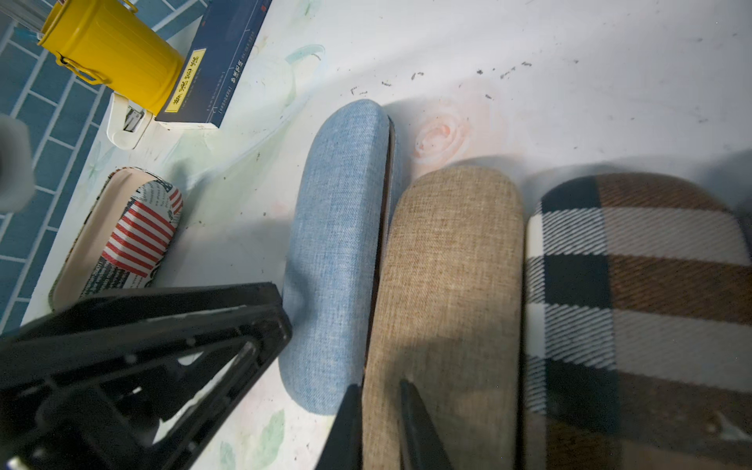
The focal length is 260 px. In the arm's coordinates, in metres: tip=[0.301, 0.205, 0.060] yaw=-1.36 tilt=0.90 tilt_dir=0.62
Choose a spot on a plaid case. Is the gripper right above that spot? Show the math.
Plaid case: pixel (635, 285)
Where the gripper would land: (387, 388)
Offset right in the picture ≈ 0.084 m
Offset up in the picture ≈ 0.033 m
Picture right, in the arm's axes = (cos(yaw), sin(yaw)) = (cos(-1.36), sin(-1.36)) = (0.209, -0.978)
Picture up, in the arm's axes = (-sin(yaw), cos(yaw)) = (0.978, 0.209)
Move = offset right × picture right + offset up × picture up = 0.084 × (0.209, -0.978) + 0.033 × (0.978, 0.209) = (0.050, -0.075) m
New position = tip + move = (0.301, 0.205) + (0.050, -0.075) = (0.351, 0.130) m
Distance to move = √(0.050² + (-0.075)²) = 0.090 m
Lined up (within 0.02 m)? 0.090 ≥ 0.02, so no
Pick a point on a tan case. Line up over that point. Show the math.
Tan case: pixel (451, 264)
Where the gripper would land: (387, 388)
Offset right in the picture ≈ 0.027 m
Offset up in the picture ≈ 0.044 m
Picture right, in the arm's axes = (cos(yaw), sin(yaw)) = (cos(-1.36), sin(-1.36)) = (0.209, -0.978)
Picture up, in the arm's axes = (-sin(yaw), cos(yaw)) = (0.978, 0.209)
Move = offset right × picture right + offset up × picture up = 0.027 × (0.209, -0.978) + 0.044 × (0.978, 0.209) = (0.049, -0.017) m
New position = tip + move = (0.301, 0.205) + (0.049, -0.017) = (0.350, 0.188) m
Distance to move = √(0.049² + (-0.017)²) = 0.052 m
Lined up before moving (within 0.02 m)? 0.052 ≥ 0.02, so no
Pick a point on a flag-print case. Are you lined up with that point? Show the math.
Flag-print case: pixel (134, 240)
Where the gripper would land: (387, 388)
Offset right in the picture ≈ -0.239 m
Offset up in the picture ≈ 0.091 m
Picture right, in the arm's axes = (cos(yaw), sin(yaw)) = (cos(-1.36), sin(-1.36)) = (0.209, -0.978)
Picture up, in the arm's axes = (-sin(yaw), cos(yaw)) = (0.978, 0.209)
Move = offset right × picture right + offset up × picture up = -0.239 × (0.209, -0.978) + 0.091 × (0.978, 0.209) = (0.039, 0.253) m
New position = tip + move = (0.301, 0.205) + (0.039, 0.253) = (0.340, 0.458) m
Distance to move = √(0.039² + 0.253²) = 0.256 m
Lined up (within 0.02 m)? 0.256 ≥ 0.02, so no
